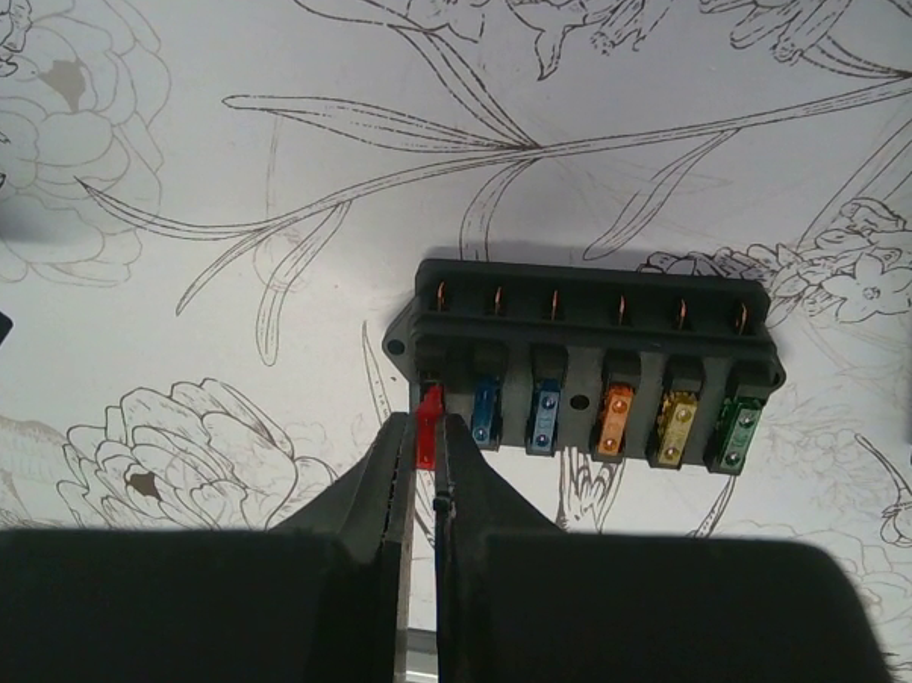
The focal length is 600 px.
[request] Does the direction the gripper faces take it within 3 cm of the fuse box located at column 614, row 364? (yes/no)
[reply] No
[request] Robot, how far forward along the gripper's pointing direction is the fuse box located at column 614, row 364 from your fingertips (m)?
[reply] 0.011 m
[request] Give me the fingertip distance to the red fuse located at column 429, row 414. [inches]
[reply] 0.4 in
